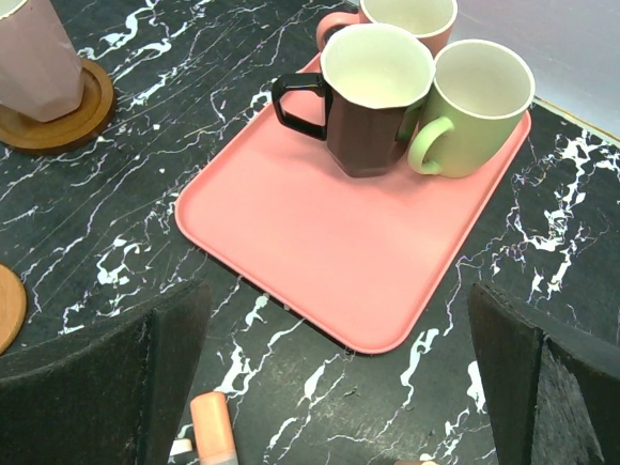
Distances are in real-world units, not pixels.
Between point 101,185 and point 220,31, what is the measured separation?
20.8 centimetres

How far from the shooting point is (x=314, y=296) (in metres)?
0.374

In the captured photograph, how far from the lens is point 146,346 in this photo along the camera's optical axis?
0.109 metres

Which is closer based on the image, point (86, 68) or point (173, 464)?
point (173, 464)

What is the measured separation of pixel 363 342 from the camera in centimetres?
35.8

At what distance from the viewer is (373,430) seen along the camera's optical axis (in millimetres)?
333

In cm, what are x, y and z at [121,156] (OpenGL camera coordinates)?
(-16.6, 6.7, -43.2)

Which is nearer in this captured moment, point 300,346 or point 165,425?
point 165,425

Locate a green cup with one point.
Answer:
(474, 102)

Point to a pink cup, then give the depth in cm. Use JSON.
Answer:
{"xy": [407, 5], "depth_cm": 40.0}

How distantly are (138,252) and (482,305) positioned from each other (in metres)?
0.324

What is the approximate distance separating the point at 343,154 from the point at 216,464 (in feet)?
0.808

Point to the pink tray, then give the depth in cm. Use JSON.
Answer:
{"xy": [356, 241], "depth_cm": 39.5}

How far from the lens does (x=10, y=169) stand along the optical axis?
42.6 centimetres

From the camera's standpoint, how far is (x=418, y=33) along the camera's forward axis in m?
0.409

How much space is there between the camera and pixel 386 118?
12.87 inches

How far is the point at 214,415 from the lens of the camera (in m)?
0.321

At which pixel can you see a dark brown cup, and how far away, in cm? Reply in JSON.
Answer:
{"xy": [372, 96], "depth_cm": 32.5}

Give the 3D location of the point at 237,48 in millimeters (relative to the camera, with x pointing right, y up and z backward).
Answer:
(-74, 191, -492)

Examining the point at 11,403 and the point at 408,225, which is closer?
the point at 11,403

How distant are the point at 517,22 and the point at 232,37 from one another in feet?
0.964
